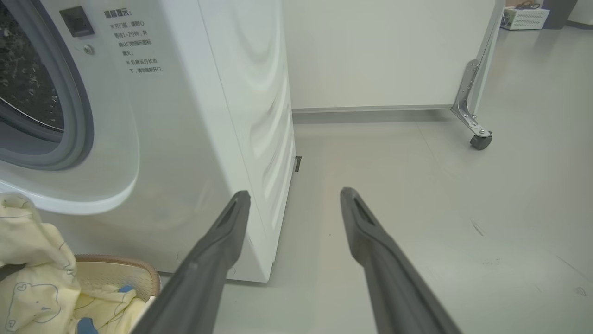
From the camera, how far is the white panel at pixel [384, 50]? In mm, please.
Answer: around 734mm
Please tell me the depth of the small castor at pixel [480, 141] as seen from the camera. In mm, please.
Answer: around 714mm
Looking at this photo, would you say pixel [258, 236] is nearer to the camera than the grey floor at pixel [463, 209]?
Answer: yes
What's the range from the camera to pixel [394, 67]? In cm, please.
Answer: around 76.6cm
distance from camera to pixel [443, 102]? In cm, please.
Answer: around 83.0cm
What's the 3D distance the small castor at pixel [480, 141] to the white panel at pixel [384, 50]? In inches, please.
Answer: around 16.4in
